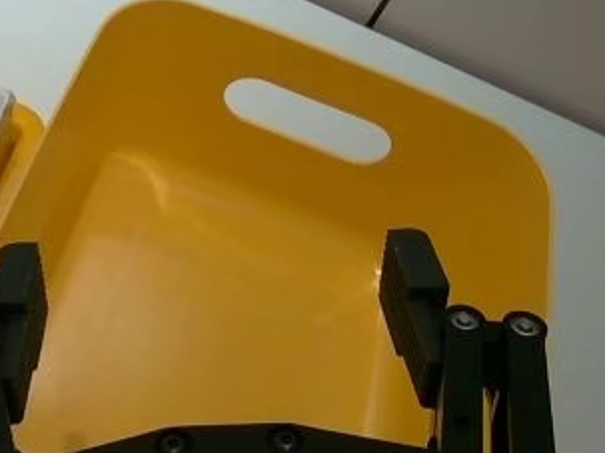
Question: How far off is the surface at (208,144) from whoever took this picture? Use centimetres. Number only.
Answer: 38.0

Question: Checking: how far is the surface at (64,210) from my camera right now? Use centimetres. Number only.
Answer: 35.9

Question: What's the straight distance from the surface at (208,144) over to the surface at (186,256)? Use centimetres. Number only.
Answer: 5.6

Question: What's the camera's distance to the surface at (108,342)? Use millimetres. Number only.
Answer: 356

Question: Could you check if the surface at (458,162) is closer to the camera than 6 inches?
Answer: no

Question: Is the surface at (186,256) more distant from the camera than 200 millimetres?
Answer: yes

